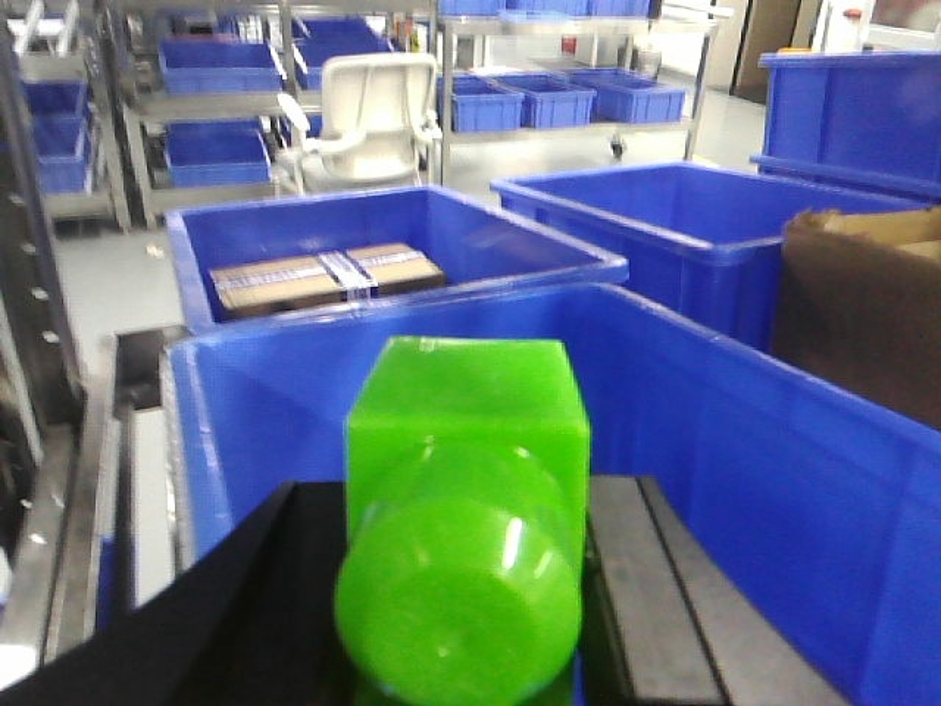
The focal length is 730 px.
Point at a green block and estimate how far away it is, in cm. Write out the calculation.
Pixel: (468, 487)
Edge pixels: (348, 515), (586, 529)
Apparent span = √((586 - 348)² + (529 - 515)²) = 238 px
Physical span ≈ 2.9 cm
Depth = focal length × physical span / apparent span = 730 × 2.9 / 238 = 8.9 cm
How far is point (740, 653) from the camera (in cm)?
7.2
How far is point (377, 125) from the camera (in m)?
2.469
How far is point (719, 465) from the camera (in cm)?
46.3
